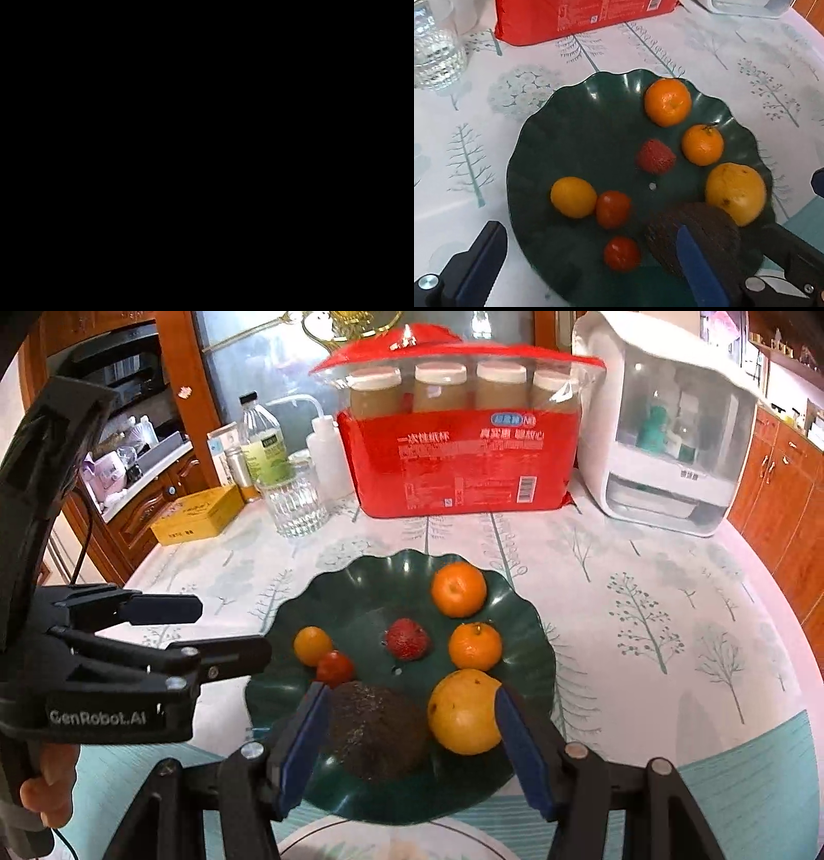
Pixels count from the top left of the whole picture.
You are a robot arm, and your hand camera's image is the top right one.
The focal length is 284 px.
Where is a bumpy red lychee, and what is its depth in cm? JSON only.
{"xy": [655, 156], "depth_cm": 22.8}
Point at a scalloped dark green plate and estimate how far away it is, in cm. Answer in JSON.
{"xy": [571, 118], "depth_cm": 26.6}
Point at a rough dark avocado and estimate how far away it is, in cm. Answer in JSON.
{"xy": [665, 230], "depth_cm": 18.4}
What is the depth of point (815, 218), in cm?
24.3
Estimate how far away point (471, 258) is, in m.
0.09
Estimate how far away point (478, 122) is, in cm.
27.6
